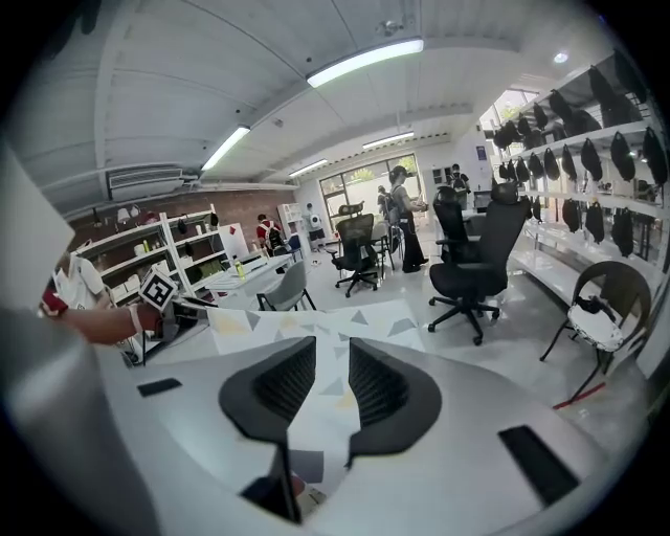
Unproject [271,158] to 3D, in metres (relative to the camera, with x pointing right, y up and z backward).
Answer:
(-1.509, 2.510, -3.255)

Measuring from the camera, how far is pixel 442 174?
3.44 metres

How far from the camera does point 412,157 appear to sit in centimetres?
385.2

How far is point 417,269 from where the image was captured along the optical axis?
2.24 metres

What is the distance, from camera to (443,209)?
1290mm

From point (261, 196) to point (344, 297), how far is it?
4177 mm

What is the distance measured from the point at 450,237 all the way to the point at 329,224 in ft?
14.36

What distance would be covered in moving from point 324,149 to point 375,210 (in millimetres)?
2430

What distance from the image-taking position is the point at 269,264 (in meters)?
1.53

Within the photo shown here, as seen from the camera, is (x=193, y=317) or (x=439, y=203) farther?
(x=439, y=203)

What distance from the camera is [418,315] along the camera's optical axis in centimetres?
138.5

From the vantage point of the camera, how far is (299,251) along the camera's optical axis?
447.4 centimetres

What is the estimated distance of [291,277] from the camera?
1.23 meters

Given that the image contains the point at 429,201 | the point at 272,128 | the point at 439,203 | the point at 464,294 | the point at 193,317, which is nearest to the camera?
the point at 193,317

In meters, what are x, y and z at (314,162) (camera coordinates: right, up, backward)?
(-0.497, 2.509, -3.561)

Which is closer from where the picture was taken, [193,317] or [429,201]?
[193,317]

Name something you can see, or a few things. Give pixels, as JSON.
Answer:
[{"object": "cloth", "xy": [326, 318]}]

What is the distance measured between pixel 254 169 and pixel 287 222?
188.3cm
